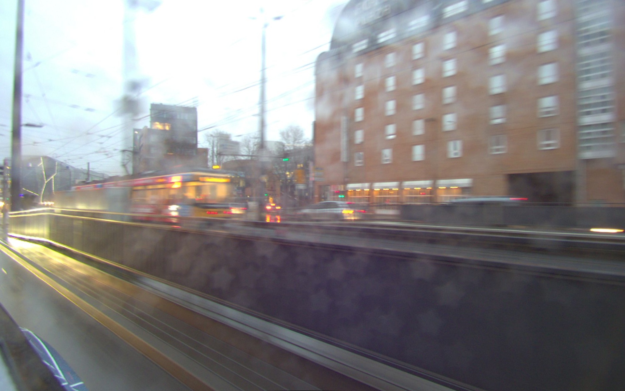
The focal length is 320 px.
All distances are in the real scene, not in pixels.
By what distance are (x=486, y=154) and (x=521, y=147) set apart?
2.86 metres

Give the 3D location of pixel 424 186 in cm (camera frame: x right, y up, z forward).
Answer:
(1246, 77, 3464)

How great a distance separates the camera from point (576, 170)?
86.5 feet

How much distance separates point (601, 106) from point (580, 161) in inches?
170

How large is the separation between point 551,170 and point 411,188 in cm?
1237

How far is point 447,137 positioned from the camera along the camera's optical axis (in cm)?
3347

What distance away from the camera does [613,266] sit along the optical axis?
766cm

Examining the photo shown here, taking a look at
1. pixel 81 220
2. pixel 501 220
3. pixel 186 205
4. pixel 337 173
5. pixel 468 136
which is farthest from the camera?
pixel 337 173

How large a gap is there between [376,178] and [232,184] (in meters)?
24.5

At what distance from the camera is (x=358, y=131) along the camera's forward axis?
135 feet

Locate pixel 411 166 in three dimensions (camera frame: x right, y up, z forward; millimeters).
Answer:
(11558, 2940, 36051)

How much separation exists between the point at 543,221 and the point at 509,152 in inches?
818

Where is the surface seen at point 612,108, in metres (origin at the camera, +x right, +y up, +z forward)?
(23.50, 6.39, 25.01)

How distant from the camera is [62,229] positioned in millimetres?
7572

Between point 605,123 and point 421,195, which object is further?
point 421,195

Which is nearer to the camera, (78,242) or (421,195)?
(78,242)

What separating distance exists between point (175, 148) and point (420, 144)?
5970 centimetres

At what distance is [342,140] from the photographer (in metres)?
41.4

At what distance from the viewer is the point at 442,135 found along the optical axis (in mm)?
33821

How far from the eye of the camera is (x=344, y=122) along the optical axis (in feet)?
10.4

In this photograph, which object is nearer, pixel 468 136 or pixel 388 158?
pixel 468 136

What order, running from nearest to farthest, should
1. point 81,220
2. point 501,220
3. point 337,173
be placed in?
point 81,220 → point 501,220 → point 337,173

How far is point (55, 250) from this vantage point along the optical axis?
771cm
